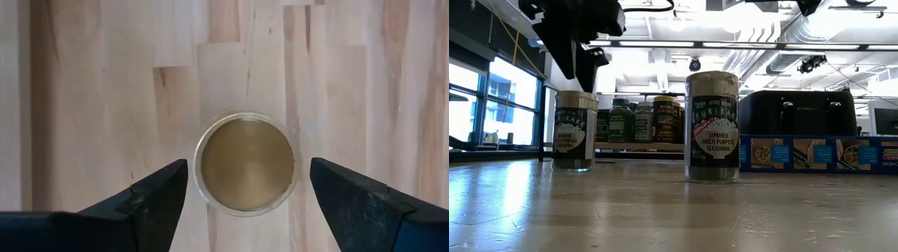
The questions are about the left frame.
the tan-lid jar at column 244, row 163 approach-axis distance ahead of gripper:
0.011m
